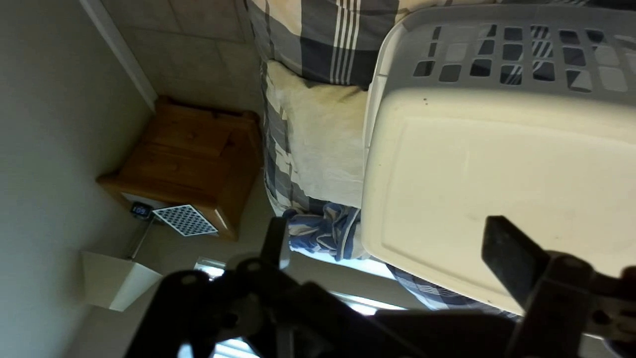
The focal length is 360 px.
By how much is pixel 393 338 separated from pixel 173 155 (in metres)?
1.897

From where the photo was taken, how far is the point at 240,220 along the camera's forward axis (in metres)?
1.990

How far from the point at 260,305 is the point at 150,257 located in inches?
82.97

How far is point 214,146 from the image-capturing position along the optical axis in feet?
5.942

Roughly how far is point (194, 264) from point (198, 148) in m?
0.622

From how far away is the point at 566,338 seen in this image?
3.08 inches

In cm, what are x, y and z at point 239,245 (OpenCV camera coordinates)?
(-43.8, 35.0, 197.4)

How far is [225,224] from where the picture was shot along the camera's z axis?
1.794m

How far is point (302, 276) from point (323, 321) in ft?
6.119

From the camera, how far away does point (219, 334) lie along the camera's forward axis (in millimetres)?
113

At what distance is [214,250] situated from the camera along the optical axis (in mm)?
1969

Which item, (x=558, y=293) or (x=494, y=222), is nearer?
(x=558, y=293)

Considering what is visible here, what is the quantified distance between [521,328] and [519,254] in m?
0.060

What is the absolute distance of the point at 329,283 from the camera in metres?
1.865

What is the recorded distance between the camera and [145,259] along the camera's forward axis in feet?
6.465

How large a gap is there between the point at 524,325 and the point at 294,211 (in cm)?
121.6

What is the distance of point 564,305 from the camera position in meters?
0.090

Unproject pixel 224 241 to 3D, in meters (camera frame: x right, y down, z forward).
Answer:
(-0.522, 0.331, 1.985)

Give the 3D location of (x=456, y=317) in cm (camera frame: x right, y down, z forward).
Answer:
(3.5, 3.5, 9.3)
